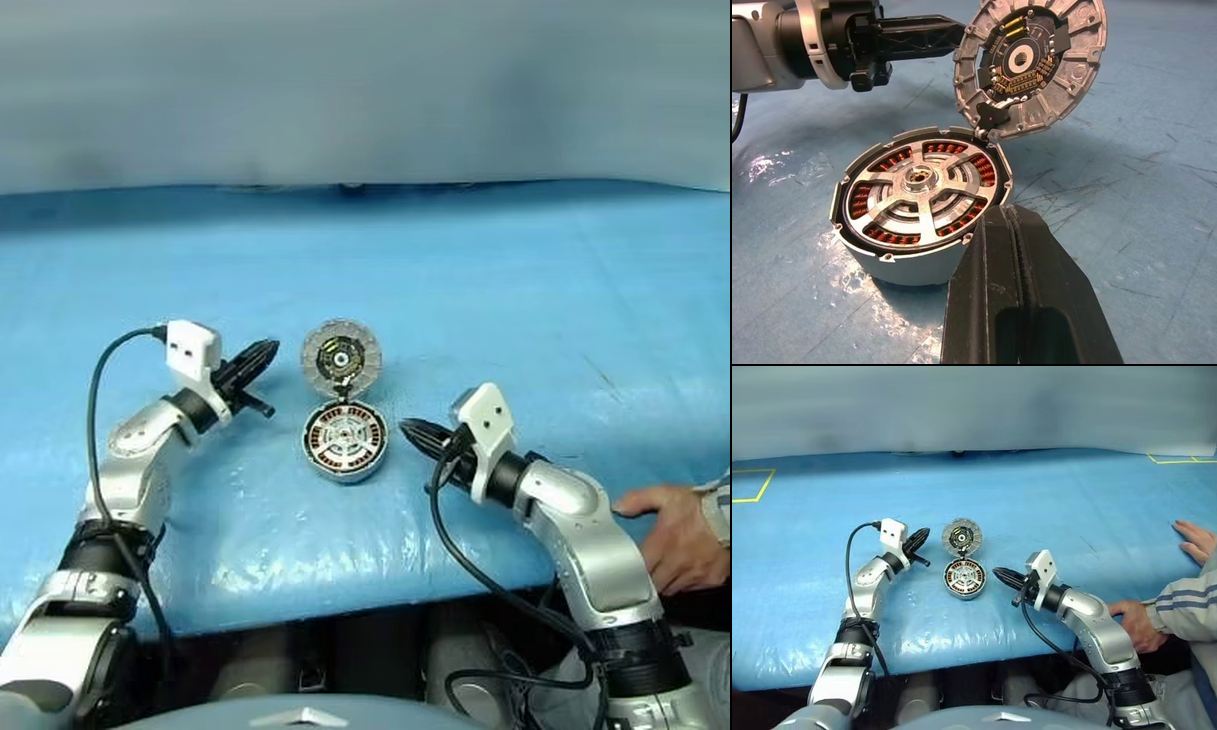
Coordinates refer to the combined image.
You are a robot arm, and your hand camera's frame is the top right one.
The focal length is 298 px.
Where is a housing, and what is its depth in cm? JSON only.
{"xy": [918, 199], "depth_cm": 14.8}
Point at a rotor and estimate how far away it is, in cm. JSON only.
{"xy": [920, 180], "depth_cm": 16.0}
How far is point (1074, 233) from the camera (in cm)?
15.8
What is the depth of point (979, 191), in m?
0.150
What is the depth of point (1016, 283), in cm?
6.5
